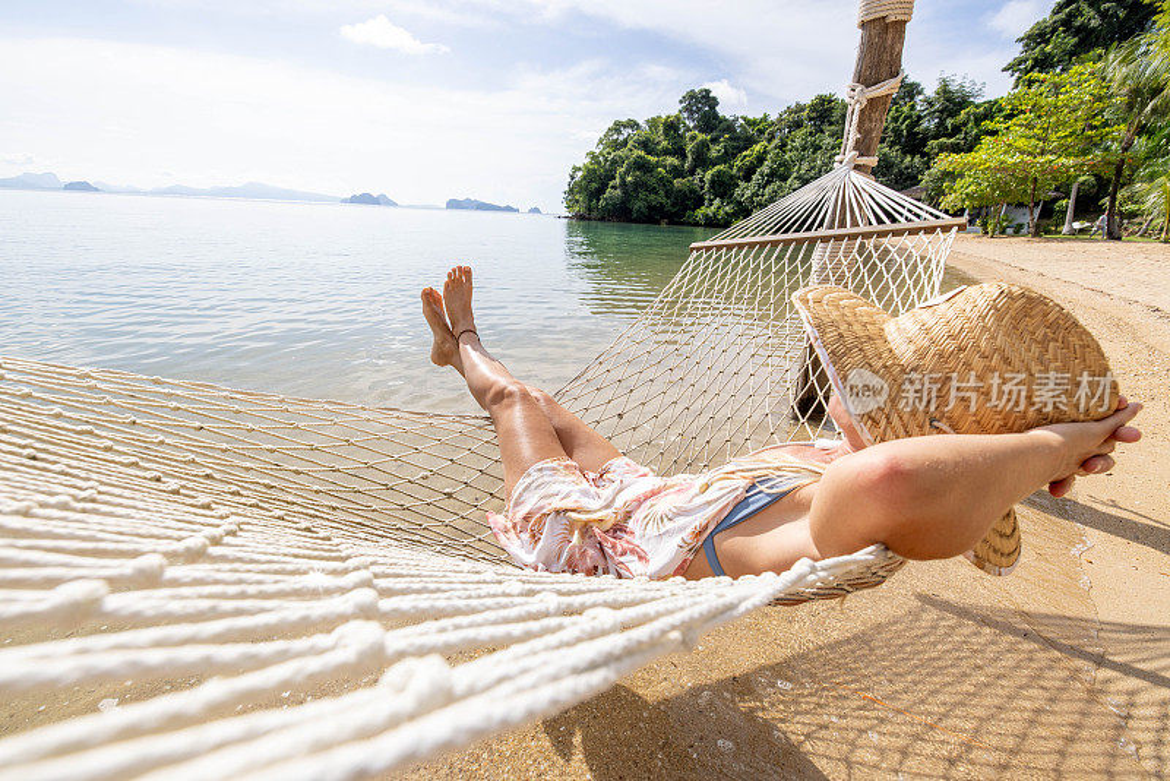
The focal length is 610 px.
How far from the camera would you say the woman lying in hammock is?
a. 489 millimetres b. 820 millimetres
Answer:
b
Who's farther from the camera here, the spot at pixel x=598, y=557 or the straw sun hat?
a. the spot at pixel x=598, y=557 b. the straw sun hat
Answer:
a
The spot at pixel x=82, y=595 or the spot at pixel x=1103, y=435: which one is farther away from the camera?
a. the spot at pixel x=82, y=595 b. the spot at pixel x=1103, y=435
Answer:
b
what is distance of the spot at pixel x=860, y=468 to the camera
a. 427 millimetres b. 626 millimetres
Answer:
b
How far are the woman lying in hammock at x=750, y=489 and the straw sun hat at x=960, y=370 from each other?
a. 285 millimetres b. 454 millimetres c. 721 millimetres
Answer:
a
